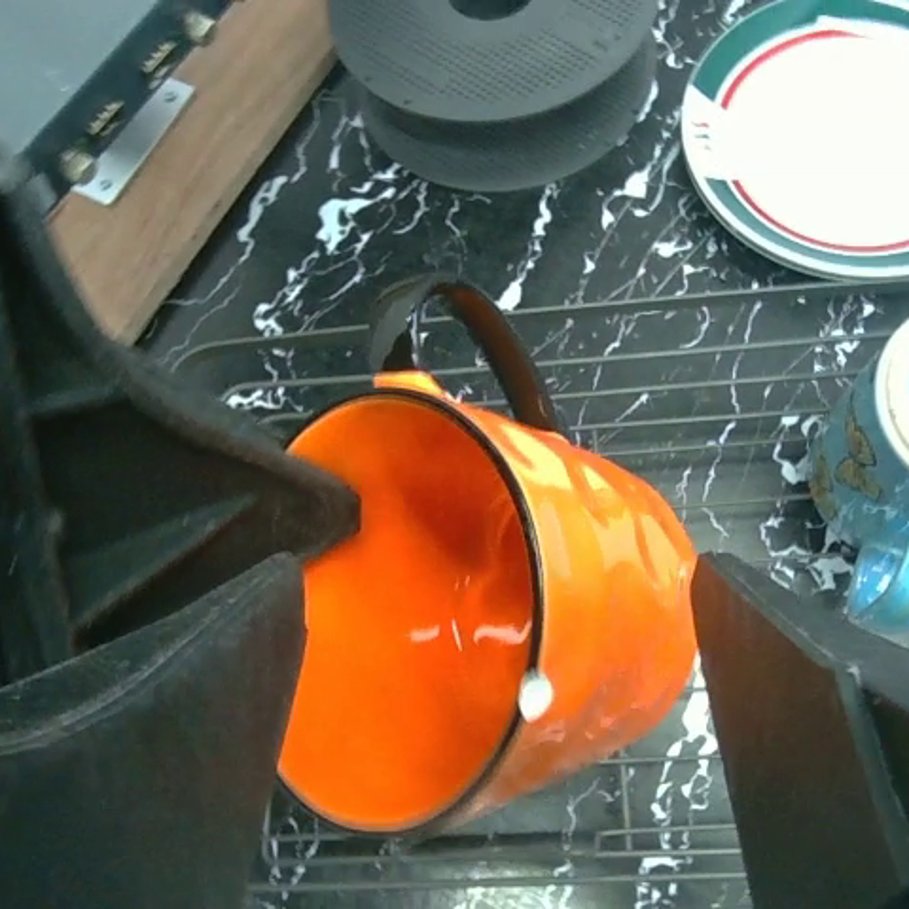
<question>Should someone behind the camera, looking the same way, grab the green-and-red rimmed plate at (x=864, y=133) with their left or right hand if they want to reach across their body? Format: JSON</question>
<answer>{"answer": "left"}</answer>
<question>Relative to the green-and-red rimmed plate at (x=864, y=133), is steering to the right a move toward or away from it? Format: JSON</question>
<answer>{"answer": "toward"}</answer>
